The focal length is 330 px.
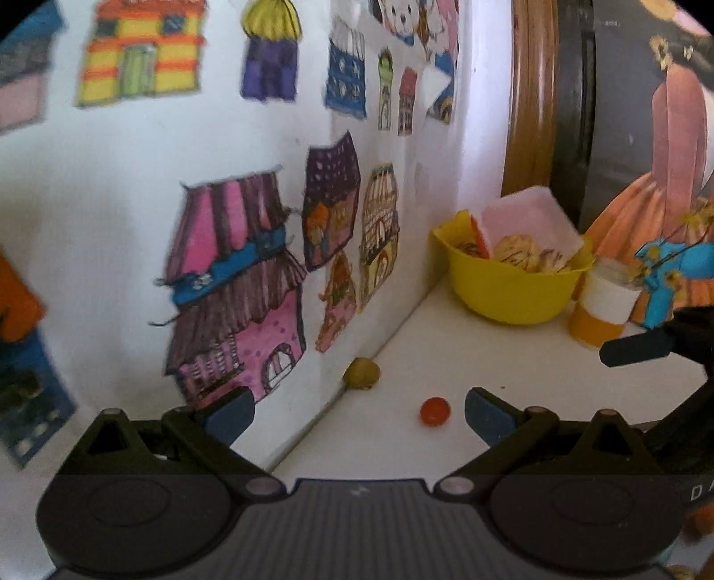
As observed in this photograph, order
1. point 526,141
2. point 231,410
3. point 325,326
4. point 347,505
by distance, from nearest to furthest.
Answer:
1. point 347,505
2. point 231,410
3. point 325,326
4. point 526,141

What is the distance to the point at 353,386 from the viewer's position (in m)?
0.280

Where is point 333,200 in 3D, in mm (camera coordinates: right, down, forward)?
(-13, -56, 163)

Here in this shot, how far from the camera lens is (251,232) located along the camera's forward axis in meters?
0.124

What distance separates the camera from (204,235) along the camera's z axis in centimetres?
10.6

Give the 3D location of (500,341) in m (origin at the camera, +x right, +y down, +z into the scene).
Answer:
(0.164, 0.039, 0.361)

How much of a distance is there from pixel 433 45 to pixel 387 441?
0.377 m

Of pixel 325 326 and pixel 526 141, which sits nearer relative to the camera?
pixel 325 326

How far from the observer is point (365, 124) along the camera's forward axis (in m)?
0.179

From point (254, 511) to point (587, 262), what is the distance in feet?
1.392

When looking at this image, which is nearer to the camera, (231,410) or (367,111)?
(231,410)

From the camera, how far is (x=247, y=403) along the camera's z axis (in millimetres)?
127

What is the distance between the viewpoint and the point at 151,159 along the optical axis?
0.257 ft

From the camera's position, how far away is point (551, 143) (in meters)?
0.395

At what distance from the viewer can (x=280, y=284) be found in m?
0.151

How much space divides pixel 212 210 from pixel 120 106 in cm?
5.1

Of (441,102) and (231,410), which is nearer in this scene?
(231,410)

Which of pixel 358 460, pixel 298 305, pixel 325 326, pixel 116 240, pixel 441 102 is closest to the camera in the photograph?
pixel 116 240

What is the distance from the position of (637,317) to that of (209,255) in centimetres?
86.7

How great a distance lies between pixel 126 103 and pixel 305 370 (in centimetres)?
16.3

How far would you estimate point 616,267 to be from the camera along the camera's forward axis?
1.067 feet

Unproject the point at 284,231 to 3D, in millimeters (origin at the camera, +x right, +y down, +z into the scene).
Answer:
(-33, -34, 141)

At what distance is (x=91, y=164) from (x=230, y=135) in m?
0.051
